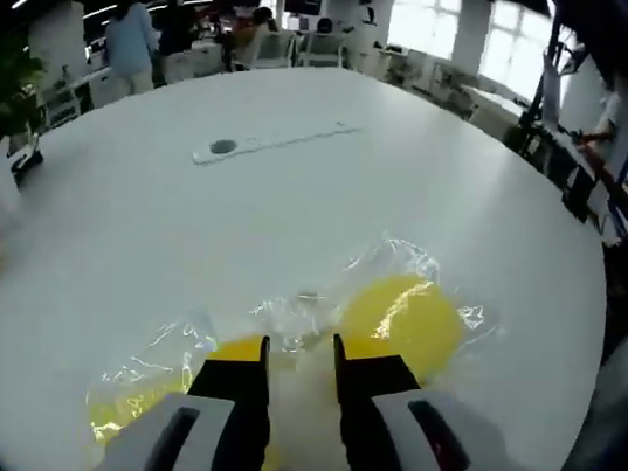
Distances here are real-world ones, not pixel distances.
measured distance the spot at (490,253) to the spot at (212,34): 3.5 m.
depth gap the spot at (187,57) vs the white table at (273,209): 1.6 m.
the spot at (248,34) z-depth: 1.9 m.
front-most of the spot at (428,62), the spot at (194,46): The spot at (194,46).
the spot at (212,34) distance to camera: 2.2 m.
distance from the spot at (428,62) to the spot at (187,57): 4.0 m.
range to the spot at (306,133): 0.4 m.
